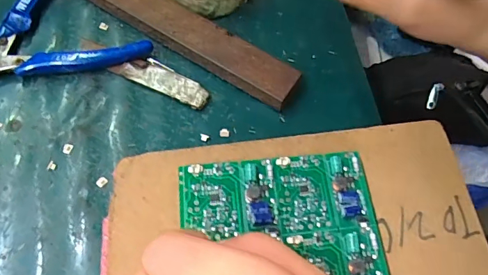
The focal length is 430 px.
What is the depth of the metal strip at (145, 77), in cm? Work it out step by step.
Edges: (81, 43), (209, 100)
True size ≈ 10.0 cm
Apparent size = √((209 - 81)² + (100 - 43)²) = 140 px
Depth = focal length × true size / apparent size = 430 × 10.0 / 140 = 30.7 cm
